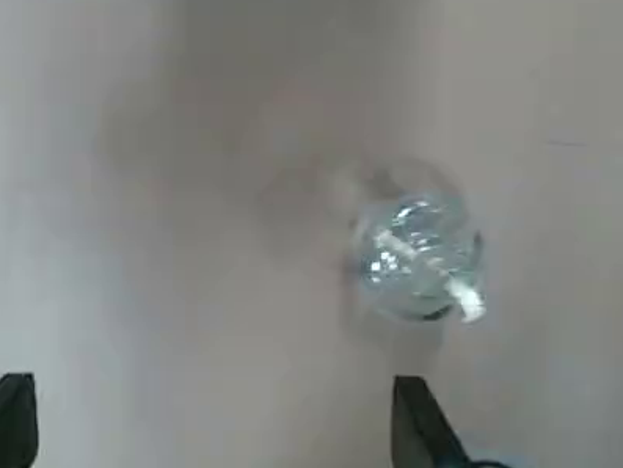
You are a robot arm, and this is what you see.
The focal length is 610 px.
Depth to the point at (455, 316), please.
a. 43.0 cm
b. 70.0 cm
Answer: a
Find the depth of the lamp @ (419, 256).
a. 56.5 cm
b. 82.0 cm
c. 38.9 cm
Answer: c
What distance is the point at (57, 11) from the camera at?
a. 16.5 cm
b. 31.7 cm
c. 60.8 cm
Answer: b
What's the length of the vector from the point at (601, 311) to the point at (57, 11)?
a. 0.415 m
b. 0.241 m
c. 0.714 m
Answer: a
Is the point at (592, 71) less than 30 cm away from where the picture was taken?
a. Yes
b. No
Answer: b
